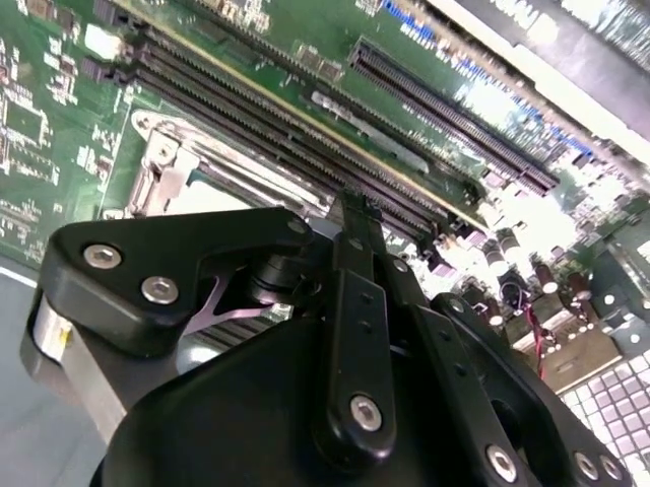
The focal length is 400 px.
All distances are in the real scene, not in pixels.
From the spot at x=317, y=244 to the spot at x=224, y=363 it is 55 millimeters.
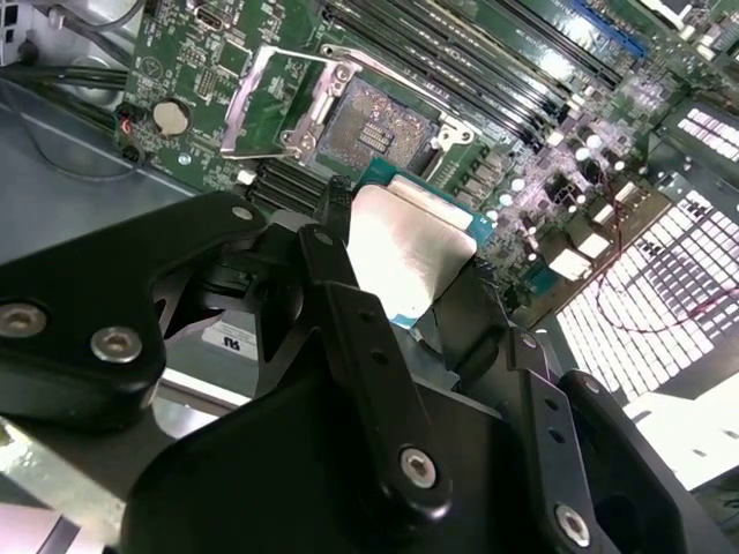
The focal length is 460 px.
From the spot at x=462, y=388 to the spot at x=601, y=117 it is 223 millimeters.
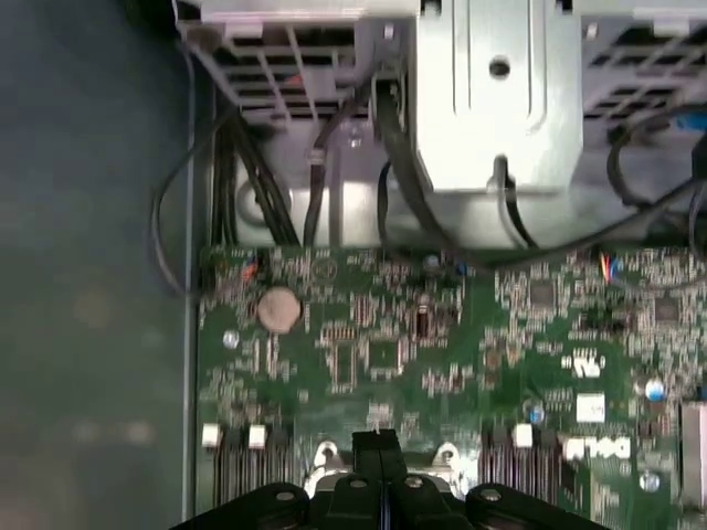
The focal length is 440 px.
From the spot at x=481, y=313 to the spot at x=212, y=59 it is 154 millimeters.
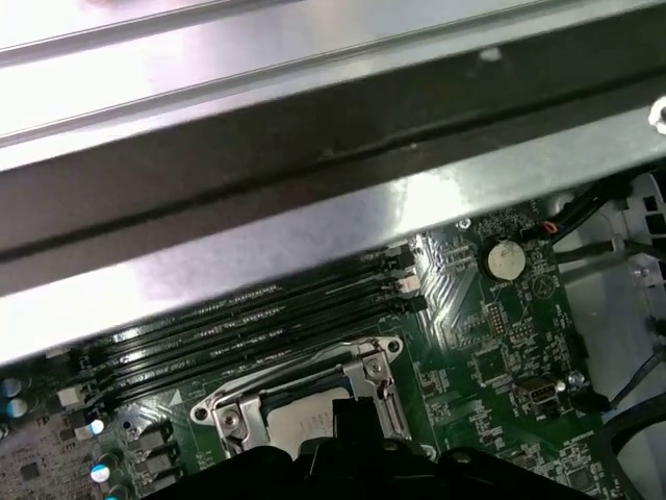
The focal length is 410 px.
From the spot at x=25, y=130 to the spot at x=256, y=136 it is 216 millimeters.
